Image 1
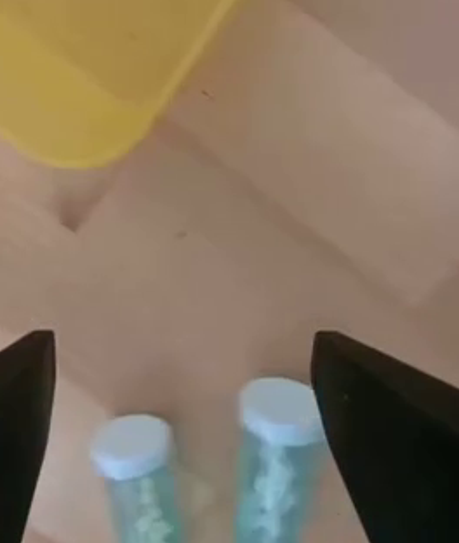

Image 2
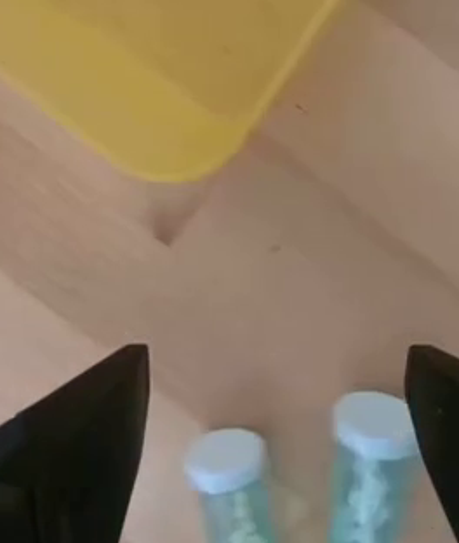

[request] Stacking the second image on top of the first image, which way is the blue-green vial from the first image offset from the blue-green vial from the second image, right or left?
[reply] left
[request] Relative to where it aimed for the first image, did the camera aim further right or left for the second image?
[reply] left
